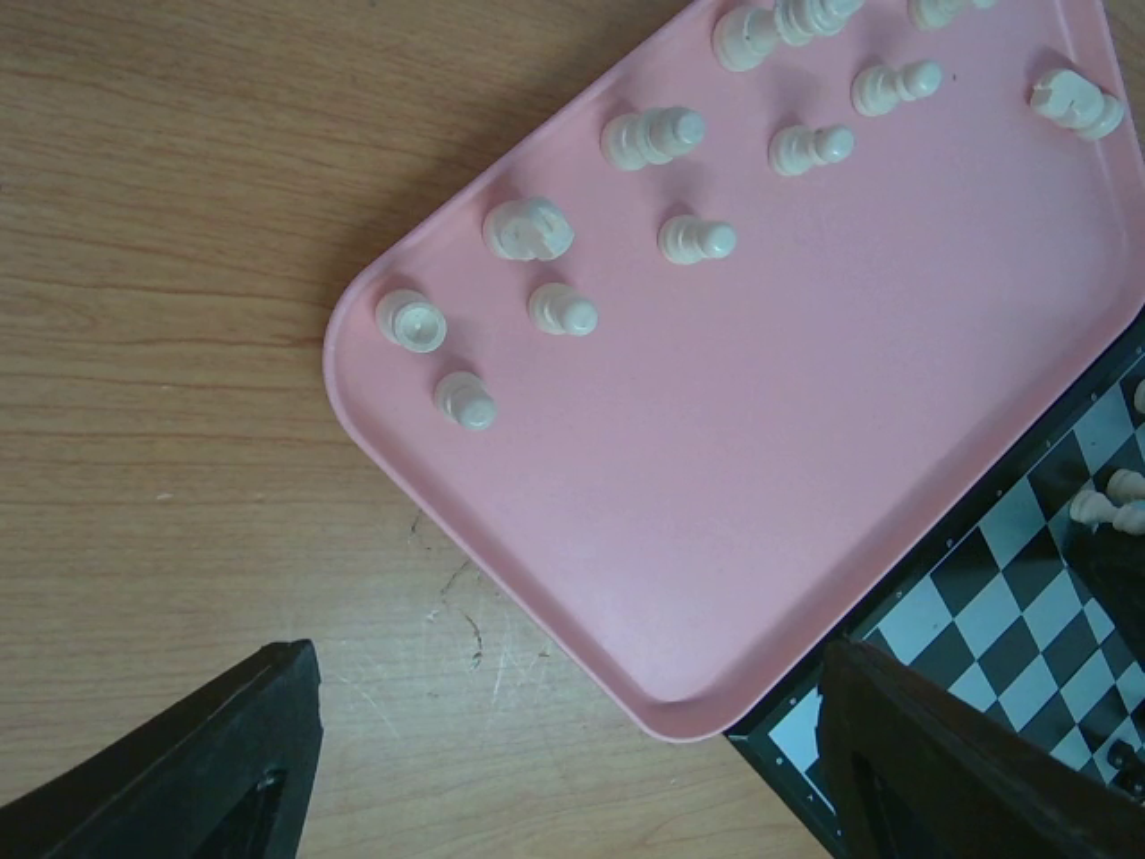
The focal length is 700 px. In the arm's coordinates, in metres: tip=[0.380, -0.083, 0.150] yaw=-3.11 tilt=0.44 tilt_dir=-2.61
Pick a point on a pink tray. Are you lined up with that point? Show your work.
Pink tray: pixel (698, 478)
Going straight down, the gripper lands at: (408, 455)
Error right in the picture ≈ 0.104 m
Error up in the picture ≈ -0.020 m
Picture right, in the arm's axes = (cos(yaw), sin(yaw)) = (cos(-3.11), sin(-3.11)) = (-1.000, -0.032)
Picture up, in the arm's axes = (-sin(yaw), cos(yaw)) = (0.032, -1.000)
Move = error right * picture right + error up * picture up = 0.104 * (-1.000, -0.032) + (-0.020) * (0.032, -1.000) = (-0.105, 0.017) m
Goal = tip + move = (0.380, -0.083) + (-0.105, 0.017) = (0.275, -0.066) m
Length of the move = sqrt((-0.105)^2 + 0.017^2) = 0.106 m
Lined up (within 0.02 m)? 0.106 >= 0.02, so no
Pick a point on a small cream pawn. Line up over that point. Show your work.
Small cream pawn: pixel (881, 88)
Going straight down, the gripper lands at: (408, 455)
Error right in the picture ≈ 0.164 m
Error up in the picture ≈ 0.115 m
Picture right, in the arm's axes = (cos(yaw), sin(yaw)) = (cos(-3.11), sin(-3.11)) = (-1.000, -0.032)
Picture up, in the arm's axes = (-sin(yaw), cos(yaw)) = (0.032, -1.000)
Move = error right * picture right + error up * picture up = 0.164 * (-1.000, -0.032) + 0.115 * (0.032, -1.000) = (-0.160, -0.120) m
Goal = tip + move = (0.380, -0.083) + (-0.160, -0.120) = (0.220, -0.203) m
Length of the move = sqrt((-0.160)^2 + (-0.120)^2) = 0.200 m
Lined up before moving (within 0.02 m)? 0.200 >= 0.02, so no
